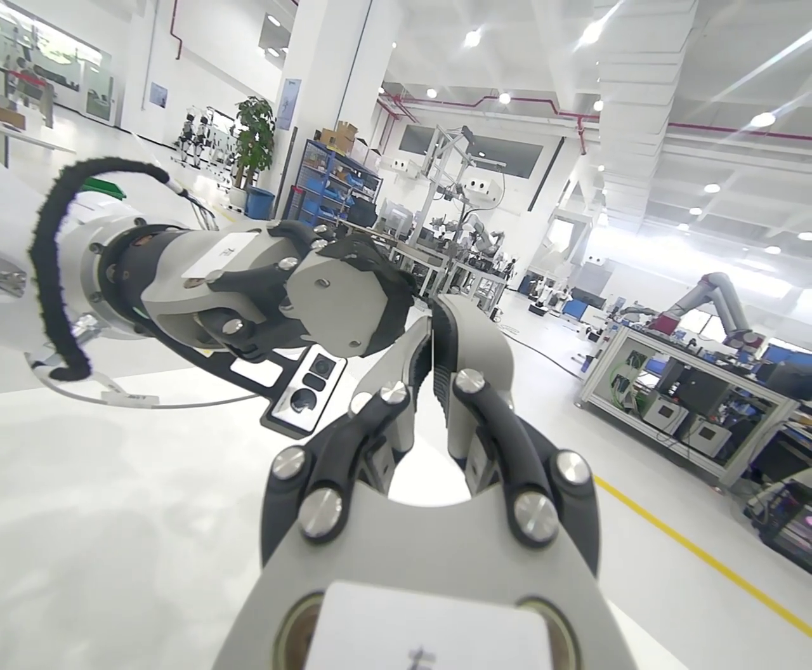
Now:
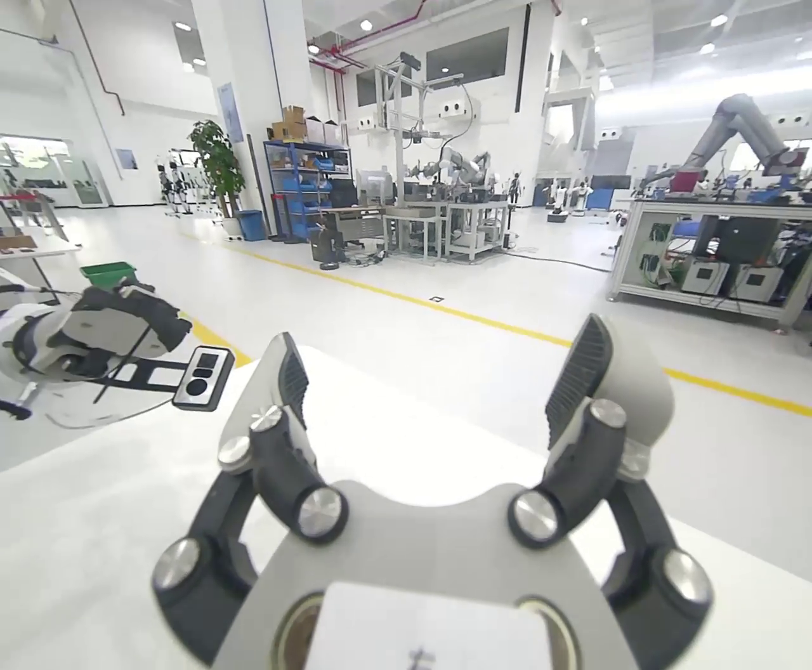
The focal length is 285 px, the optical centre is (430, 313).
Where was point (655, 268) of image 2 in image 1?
[624, 390]
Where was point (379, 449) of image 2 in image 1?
hidden
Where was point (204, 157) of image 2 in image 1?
[243, 127]
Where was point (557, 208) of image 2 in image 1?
[539, 302]
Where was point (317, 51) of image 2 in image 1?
[382, 92]
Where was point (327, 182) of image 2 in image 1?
[350, 197]
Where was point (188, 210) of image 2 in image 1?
[196, 164]
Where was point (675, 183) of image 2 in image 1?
[657, 323]
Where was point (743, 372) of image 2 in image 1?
[687, 519]
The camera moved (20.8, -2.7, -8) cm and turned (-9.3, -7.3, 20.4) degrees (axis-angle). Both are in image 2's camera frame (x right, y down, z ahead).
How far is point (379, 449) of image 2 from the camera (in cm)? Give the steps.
In image 1: hidden, so can't triangulate
Depth ≈ 44.3 cm
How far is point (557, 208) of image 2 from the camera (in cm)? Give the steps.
In image 1: (539, 302)
Lens distortion: small
Corrected for the turn = (539, 302) rotated by (9.3, 7.3, -20.4) degrees = (566, 206)
Disparity in x = 566 − 557 = 9 px, too small to triangulate
Depth ≈ 587.6 cm
